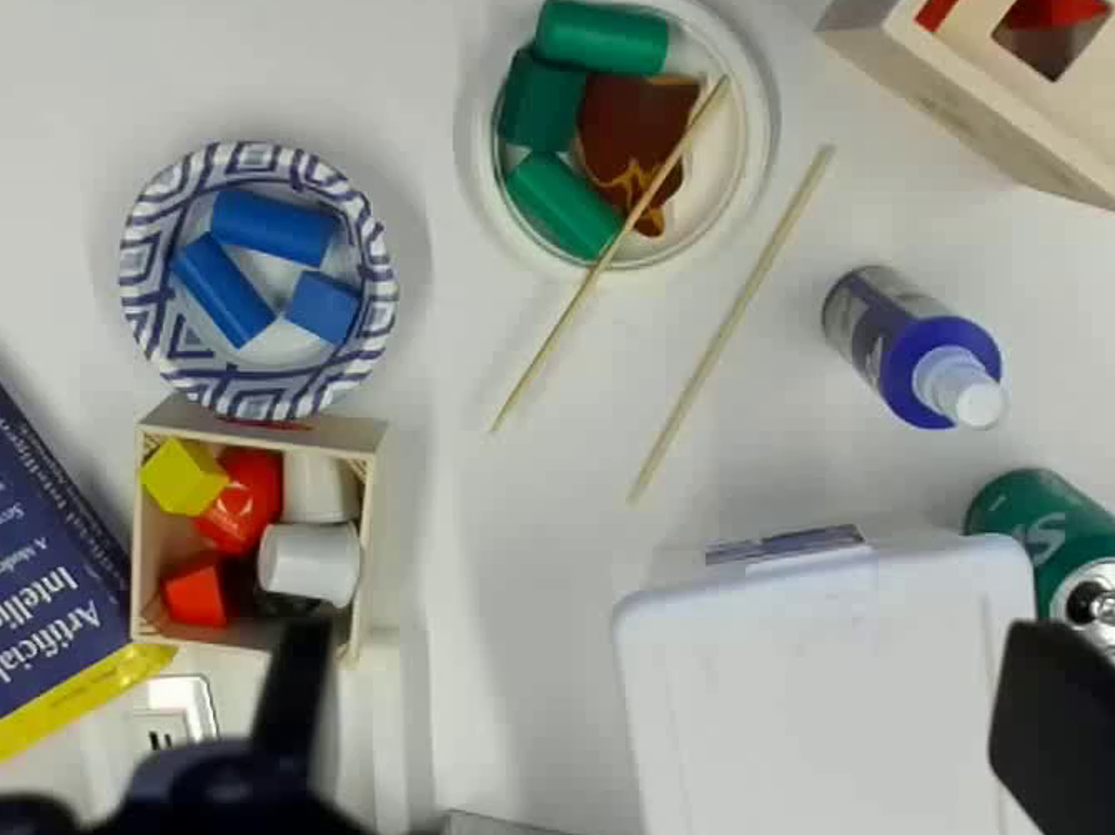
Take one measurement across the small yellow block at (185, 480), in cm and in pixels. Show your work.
Physical span ≈ 4.4 cm
Opposite edges: (152, 450), (211, 504)
Span in the image = √((211 - 152)² + (504 - 450)²) = 80 px
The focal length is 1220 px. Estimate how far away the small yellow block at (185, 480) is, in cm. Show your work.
Distance from the camera = focal length · physical span / span in the image = 1220 · 4.4 / 80 = 67.1 cm
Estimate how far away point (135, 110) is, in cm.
66.5
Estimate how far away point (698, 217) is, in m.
0.650
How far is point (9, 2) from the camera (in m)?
0.650
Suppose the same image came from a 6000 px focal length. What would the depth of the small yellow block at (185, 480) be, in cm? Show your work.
Distance from the camera = focal length · physical span / span in the image = 6000 · 4.4 / 80 = 330.0 cm
